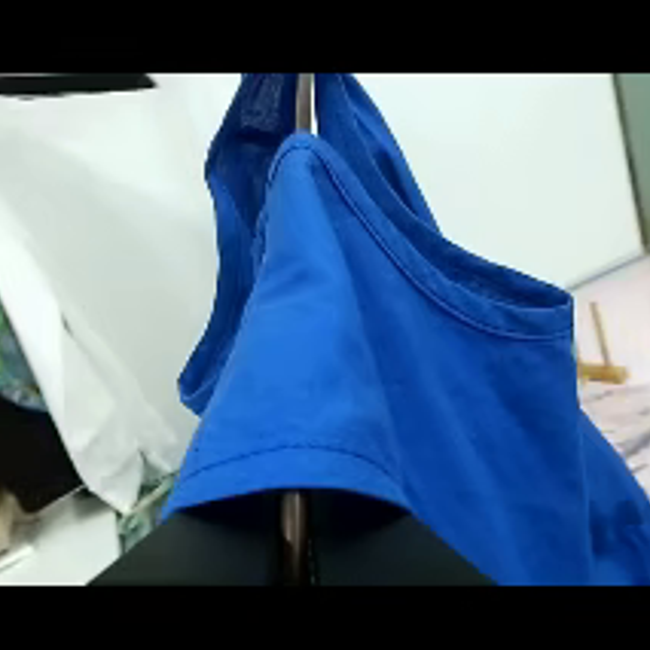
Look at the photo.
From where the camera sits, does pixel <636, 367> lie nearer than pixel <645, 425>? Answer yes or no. no
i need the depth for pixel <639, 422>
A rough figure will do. 868 millimetres
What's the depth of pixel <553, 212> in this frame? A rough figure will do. 1351 millimetres
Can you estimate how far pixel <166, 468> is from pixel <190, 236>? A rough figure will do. 408 millimetres
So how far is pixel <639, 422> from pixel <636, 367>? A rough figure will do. 146 millimetres
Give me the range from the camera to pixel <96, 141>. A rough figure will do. 1137 millimetres
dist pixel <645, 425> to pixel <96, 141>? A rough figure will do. 907 millimetres
